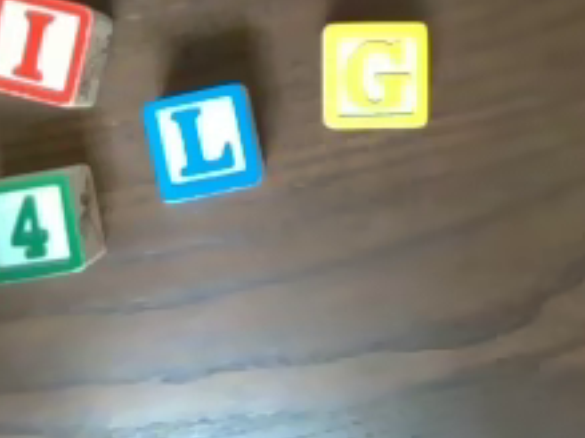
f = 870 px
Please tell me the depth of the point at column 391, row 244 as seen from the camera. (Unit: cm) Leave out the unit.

29.0

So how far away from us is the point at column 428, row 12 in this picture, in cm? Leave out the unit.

28.0

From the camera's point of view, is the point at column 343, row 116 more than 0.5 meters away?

Nope

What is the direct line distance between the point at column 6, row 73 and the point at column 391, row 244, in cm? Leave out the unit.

13.3

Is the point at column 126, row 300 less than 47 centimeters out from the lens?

Yep

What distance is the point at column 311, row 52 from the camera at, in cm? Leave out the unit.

28.1

